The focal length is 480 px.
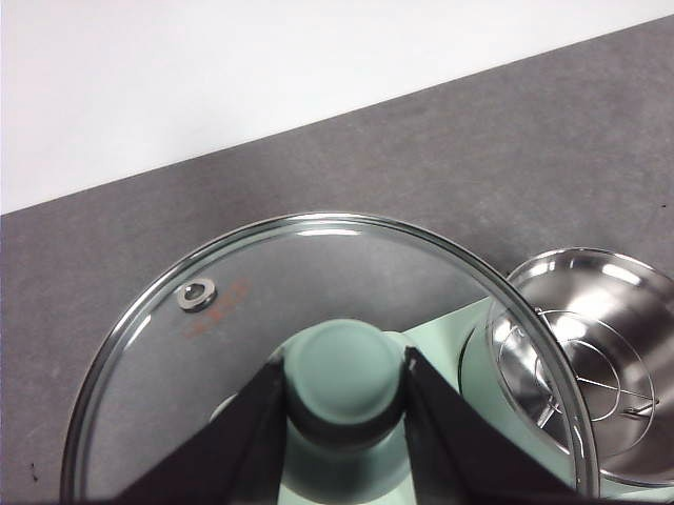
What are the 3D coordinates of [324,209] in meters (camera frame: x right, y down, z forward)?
(-0.023, -0.048, 0.533)

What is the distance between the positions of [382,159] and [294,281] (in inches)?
16.67

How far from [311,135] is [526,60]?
0.342 m

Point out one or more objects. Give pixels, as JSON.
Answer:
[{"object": "lid", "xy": [316, 316]}]

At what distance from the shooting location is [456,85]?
654 millimetres

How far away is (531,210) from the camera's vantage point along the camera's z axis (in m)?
0.544

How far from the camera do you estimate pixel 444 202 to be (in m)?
0.545

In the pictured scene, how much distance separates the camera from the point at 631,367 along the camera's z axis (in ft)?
1.177

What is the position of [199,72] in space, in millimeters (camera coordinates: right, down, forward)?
(-145, -181, 480)

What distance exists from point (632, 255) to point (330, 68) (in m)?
0.392

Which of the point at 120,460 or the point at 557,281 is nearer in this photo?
the point at 120,460

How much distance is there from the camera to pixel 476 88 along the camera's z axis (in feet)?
2.137

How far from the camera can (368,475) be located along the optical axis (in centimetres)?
11.6

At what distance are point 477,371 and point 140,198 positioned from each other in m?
0.398

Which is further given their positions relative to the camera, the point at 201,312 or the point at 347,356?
the point at 201,312

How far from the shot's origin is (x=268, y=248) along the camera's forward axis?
176 mm

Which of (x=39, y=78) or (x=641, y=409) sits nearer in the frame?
(x=641, y=409)

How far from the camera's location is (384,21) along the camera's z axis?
534 millimetres
